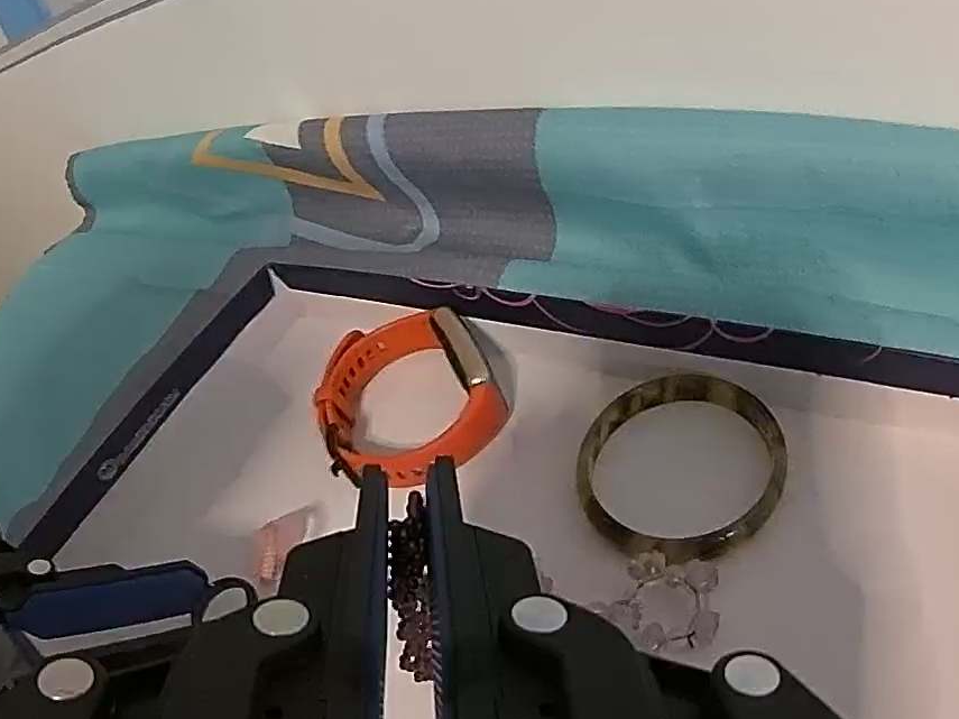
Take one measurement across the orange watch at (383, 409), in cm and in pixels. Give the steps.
Actual size ~ 6.0 cm
Edge pixels: (323, 437), (487, 362)
Apparent size = sqrt((487 - 323)**2 + (437 - 362)**2) = 180 px
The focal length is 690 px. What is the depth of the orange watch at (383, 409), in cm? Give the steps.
Distance from the camera = focal length * actual size / apparent size = 690 * 6.0 / 180 = 23.0 cm
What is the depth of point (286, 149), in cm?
37.1
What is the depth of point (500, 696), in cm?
6.7
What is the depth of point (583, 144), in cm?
26.6
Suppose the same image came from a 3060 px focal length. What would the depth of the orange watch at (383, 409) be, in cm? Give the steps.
Distance from the camera = focal length * actual size / apparent size = 3060 * 6.0 / 180 = 102.0 cm
